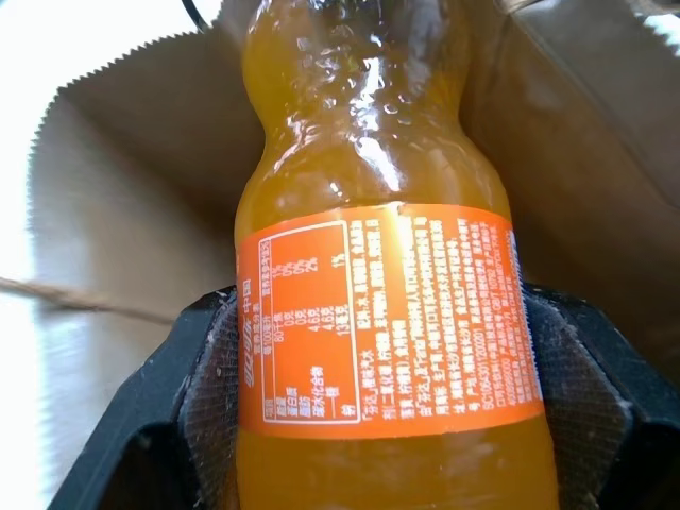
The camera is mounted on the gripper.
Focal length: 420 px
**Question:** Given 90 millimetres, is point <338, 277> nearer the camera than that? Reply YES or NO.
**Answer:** YES

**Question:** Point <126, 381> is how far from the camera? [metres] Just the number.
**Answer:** 0.062

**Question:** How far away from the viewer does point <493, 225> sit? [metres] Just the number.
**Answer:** 0.071

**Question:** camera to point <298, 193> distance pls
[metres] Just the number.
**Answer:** 0.072

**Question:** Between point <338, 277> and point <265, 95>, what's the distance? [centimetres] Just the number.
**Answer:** 4.6

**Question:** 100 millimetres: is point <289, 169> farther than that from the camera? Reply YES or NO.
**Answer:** NO

